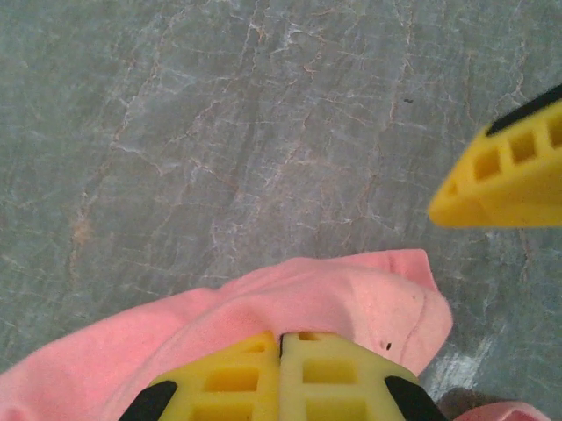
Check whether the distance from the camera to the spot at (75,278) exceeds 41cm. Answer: No.
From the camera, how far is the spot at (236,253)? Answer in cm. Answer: 21.3cm.
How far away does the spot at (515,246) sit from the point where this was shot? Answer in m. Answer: 0.216m.
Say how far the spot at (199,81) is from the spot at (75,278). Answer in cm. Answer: 15.8cm.
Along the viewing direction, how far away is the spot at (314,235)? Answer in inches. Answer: 8.5in.
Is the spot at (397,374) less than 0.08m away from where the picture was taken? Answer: Yes.
